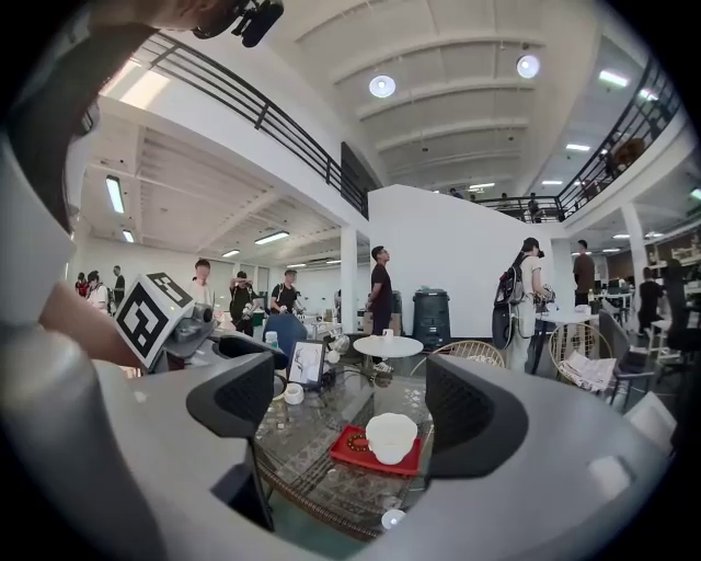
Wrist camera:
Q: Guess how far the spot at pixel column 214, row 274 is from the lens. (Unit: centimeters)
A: Approximately 521.9 centimeters.
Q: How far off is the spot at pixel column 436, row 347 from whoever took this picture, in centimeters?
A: The camera is 231.6 centimeters from the spot at pixel column 436, row 347.
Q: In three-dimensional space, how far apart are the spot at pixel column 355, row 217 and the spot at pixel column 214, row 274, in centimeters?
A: Around 565.5 centimeters, point to point.
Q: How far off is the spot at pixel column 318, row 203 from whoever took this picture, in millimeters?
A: I'd say 2360 millimeters.
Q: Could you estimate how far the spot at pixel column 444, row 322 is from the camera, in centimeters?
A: Looks like 233.9 centimeters.
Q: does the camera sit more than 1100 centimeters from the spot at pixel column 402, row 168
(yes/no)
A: No
